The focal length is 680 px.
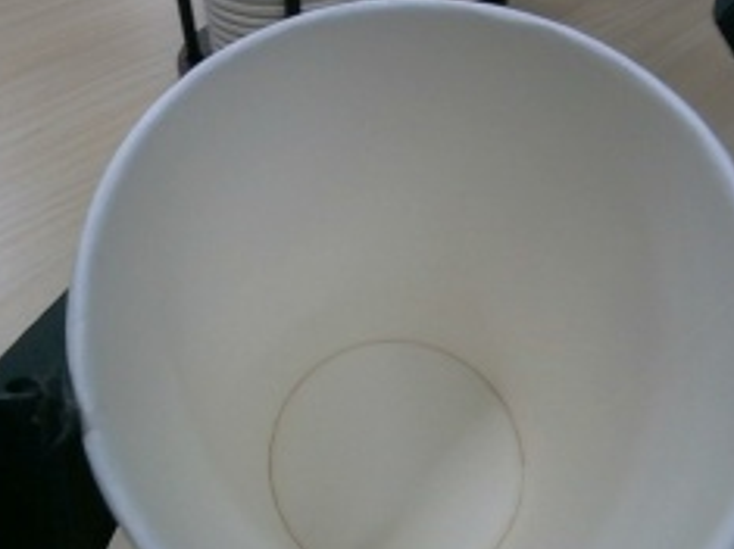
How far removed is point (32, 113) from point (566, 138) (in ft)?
0.939

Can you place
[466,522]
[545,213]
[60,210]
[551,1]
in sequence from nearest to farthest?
[545,213] → [466,522] → [60,210] → [551,1]

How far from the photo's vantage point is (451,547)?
0.121 m

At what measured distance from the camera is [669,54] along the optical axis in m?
0.339

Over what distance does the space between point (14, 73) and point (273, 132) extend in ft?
0.996

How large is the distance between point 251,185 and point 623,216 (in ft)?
0.159

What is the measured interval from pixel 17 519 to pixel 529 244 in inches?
2.93

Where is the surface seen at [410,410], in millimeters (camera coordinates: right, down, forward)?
(9, 28, 141)

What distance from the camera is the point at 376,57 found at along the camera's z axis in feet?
0.286

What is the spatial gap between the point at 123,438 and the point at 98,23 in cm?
36.4

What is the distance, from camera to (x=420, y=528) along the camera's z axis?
0.124 metres

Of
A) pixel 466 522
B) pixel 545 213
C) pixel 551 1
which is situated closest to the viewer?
pixel 545 213

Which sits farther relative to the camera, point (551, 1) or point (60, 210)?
point (551, 1)

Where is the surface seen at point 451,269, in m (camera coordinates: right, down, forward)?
(0.015, -0.001, 0.121)

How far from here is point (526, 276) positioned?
107mm

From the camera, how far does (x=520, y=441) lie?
0.431ft

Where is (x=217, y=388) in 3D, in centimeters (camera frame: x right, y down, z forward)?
(-2.3, 1.7, 10.3)

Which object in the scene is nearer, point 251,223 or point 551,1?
point 251,223

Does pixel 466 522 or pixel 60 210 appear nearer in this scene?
pixel 466 522

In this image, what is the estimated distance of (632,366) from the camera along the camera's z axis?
0.291 ft

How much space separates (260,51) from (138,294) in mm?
33

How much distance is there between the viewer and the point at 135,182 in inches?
2.96

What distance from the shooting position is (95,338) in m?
0.068
